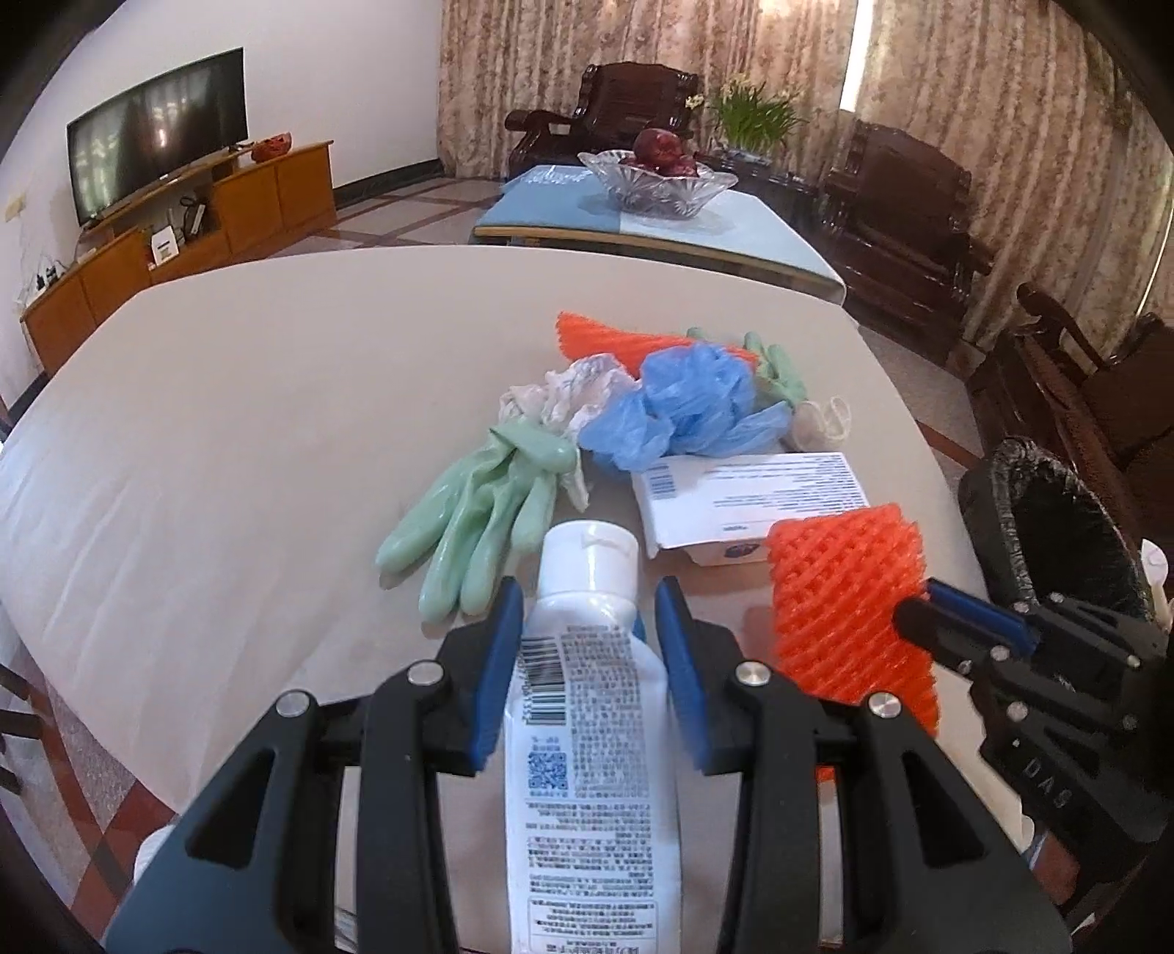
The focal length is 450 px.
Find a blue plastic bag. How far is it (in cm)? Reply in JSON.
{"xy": [695, 398], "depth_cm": 20.2}
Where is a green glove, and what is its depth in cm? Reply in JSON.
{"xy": [495, 494], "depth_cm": 21.5}
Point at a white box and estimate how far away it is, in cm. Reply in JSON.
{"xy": [711, 508], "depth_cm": 21.1}
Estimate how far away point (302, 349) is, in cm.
33.1
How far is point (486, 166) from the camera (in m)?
2.905
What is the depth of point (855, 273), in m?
1.559
